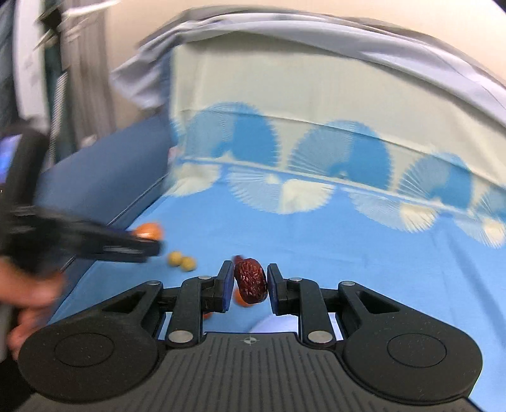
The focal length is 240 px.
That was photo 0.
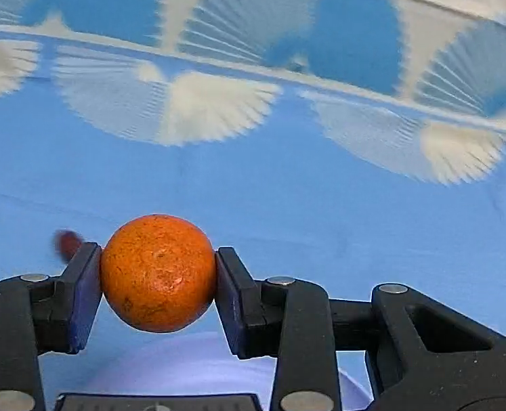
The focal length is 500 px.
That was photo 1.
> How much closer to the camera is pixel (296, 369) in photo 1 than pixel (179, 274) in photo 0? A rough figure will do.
30 centimeters.
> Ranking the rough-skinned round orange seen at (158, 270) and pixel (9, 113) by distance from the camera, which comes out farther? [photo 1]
Pixel (9, 113).
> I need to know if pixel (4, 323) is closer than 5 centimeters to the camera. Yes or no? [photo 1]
No.
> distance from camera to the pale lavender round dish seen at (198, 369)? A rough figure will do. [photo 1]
32 centimeters.
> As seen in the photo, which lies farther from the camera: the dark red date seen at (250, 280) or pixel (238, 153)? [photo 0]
Pixel (238, 153).
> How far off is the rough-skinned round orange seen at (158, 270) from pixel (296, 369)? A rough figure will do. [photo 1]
6 centimeters.
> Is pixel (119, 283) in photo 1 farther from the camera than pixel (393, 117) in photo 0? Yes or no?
No.
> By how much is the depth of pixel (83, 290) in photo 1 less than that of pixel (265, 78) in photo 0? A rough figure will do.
41 centimeters.
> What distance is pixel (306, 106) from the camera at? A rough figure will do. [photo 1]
58 centimeters.
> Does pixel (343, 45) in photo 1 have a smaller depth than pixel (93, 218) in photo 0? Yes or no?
No.
